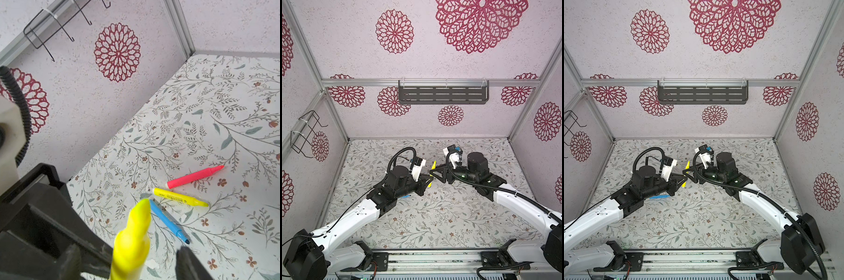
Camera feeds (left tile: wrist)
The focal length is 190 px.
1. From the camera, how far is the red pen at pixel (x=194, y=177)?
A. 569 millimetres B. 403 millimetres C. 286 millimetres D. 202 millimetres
B.
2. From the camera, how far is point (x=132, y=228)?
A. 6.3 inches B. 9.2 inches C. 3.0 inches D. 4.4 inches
C.
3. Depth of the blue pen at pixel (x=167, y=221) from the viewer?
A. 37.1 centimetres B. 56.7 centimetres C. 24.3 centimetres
A.
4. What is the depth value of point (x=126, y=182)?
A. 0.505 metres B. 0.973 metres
A.
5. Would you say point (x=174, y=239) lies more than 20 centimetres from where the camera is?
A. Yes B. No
A.
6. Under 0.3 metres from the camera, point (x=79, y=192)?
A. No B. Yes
A.
